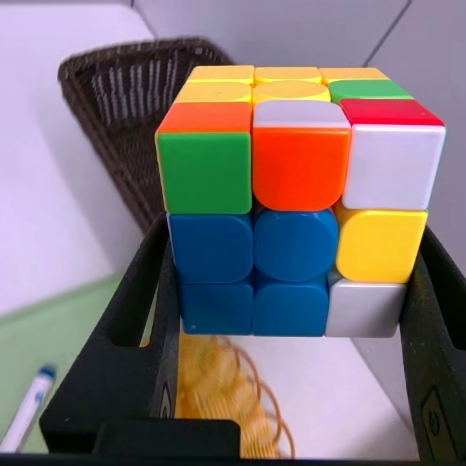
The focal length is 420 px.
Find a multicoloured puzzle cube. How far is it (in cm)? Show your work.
Position in the image: (299, 147)
Opposite edges: (164, 198), (427, 204)
Span in the image = √((427 − 164)² + (204 − 198)²) = 263 px
Actual span ≈ 6.0 cm
Depth = focal length × actual span / span in the image = 420 × 6.0 / 263 = 9.6 cm
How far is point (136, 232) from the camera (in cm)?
45.9
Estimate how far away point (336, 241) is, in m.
0.101
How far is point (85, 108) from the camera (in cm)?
39.3
